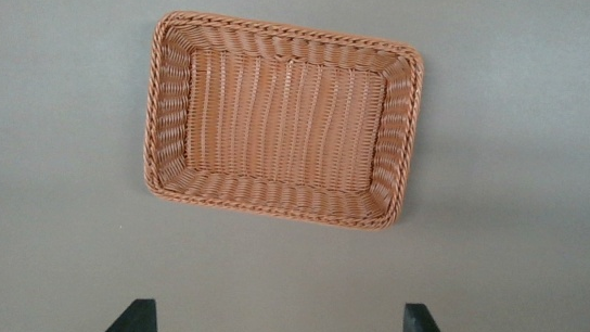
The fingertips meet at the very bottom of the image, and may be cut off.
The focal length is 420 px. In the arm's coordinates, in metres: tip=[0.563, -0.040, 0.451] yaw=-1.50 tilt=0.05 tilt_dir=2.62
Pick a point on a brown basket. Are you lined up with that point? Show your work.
Brown basket: at (283, 27)
Spot straight below the gripper: (308, 171)
Error right in the image ~ -0.025 m
Error up in the image ~ 0.190 m
Image right, in the arm's axes = (cos(yaw), sin(yaw)) = (cos(-1.50), sin(-1.50)) = (0.071, -0.997)
Image up, in the arm's axes = (-sin(yaw), cos(yaw)) = (0.997, 0.071)
Move = error right * image right + error up * image up = -0.025 * (0.071, -0.997) + 0.190 * (0.997, 0.071) = (0.188, 0.038) m
Target = tip + move = (0.563, -0.040) + (0.188, 0.038) = (0.751, -0.002) m
Distance to move = sqrt(0.188**2 + 0.038**2) = 0.192 m
Lined up (within 0.02 m)? 0.192 >= 0.02, so no
